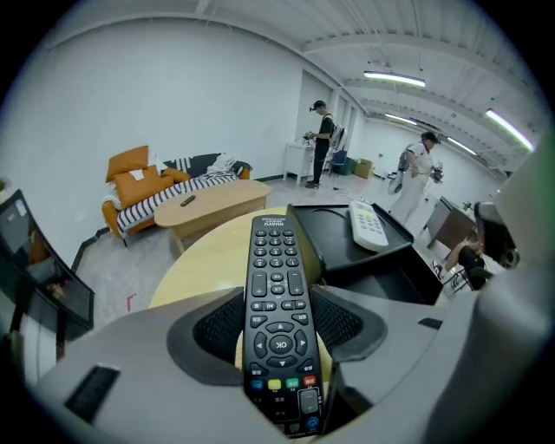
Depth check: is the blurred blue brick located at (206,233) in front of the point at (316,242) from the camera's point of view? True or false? no blurred blue brick in view
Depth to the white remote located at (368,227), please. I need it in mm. about 185 millimeters
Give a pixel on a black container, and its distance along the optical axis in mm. (346,255), 158 millimeters
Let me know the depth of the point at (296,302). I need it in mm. about 84 millimeters
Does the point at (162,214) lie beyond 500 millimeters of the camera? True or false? true
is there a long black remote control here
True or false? true
